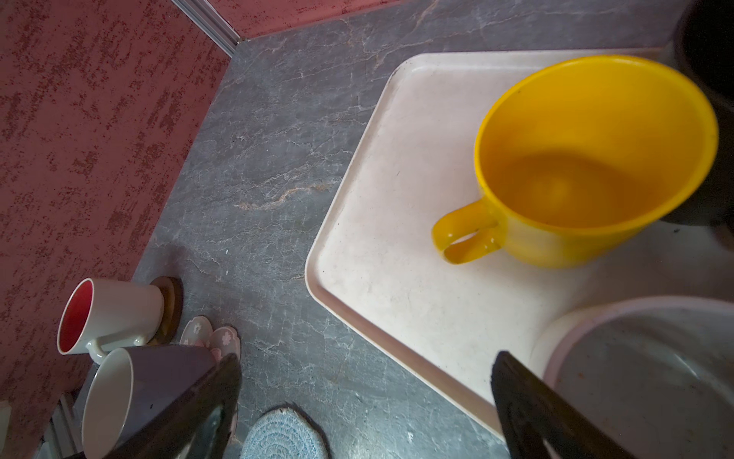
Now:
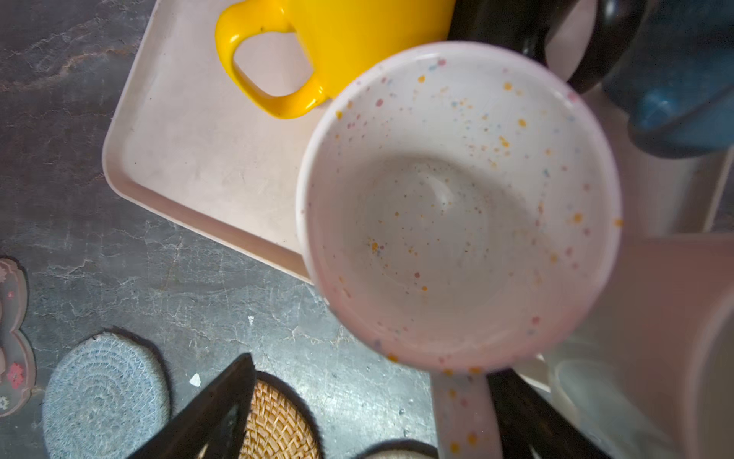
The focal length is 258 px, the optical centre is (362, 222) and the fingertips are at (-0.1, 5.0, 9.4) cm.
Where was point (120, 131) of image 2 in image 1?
[318, 247]
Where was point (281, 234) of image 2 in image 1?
[442, 358]
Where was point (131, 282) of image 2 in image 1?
[310, 368]
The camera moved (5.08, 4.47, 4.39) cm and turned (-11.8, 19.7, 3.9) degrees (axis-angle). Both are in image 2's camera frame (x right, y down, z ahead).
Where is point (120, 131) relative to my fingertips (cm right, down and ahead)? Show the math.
Same point in image 1: (318, 247)
Lens distortion: small
With the camera's turn undone = (318, 247) rotated by (11.8, -19.7, -3.9) degrees = (217, 200)
Parallax in x = 217 - 120 = 97 px
Pixels from centre = 217 - 362 = -145 px
Depth = (focal length × move right - pixels from centre × move ahead) / parallax = (258 × 5.08 - (-145) × 4.39) / 97 = (1310.64 - (-636.55)) / 97 = 1947.19 / 97 = 20.1 cm
Right of the camera ≈ -18.9 cm
Down from the camera ≈ -6.7 cm
From the fingertips = (right, down, depth) - fingertips = (-18.9, -6.7, 20.1) - (-0.1, 5.0, 9.4) = (-18.8, -11.7, 10.7) cm
Between the fingers? no
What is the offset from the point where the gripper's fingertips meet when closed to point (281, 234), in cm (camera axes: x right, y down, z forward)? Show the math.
Same point in image 1: (442, 358)
Lens distortion: small
With the camera's turn undone = (442, 358) rotated by (11.8, -19.7, -3.9) degrees = (354, 289)
Parallax in x = 354 - 281 = 73 px
Pixels from centre = 354 - 362 = -8 px
Depth = (focal length × move right - pixels from centre × move ahead) / parallax = (258 × 5.08 - (-8) × 4.39) / 73 = (1310.64 - (-35.12)) / 73 = 1345.76 / 73 = 18.4 cm
Right of the camera = (x - centre x) × depth / focal length = (281 - 362) × 18.4 / 258 = -5.8 cm
Down from the camera = (y - centre y) × depth / focal length = (234 - 222) × 18.4 / 258 = 0.9 cm
From the fingertips = (right, down, depth) - fingertips = (-5.8, 0.9, 18.4) - (-0.1, 5.0, 9.4) = (-5.7, -4.1, 9.0) cm
Between the fingers? no
